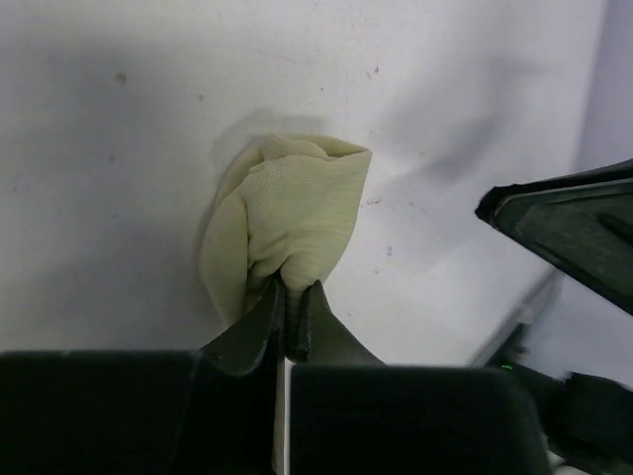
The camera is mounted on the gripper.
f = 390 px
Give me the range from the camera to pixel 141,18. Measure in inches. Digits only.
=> 4.4
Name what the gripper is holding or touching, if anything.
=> a crumpled, pale yellow piece of fabric
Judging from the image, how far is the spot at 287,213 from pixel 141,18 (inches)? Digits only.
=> 2.8
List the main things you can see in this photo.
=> pale yellow cloth item, dark gripper jaws, white surface, dark pointed object at right
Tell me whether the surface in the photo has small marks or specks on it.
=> Yes, there are several small specks and marks on the pale surface.
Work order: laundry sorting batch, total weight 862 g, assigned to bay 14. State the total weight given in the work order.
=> The total weight given is 862 g.
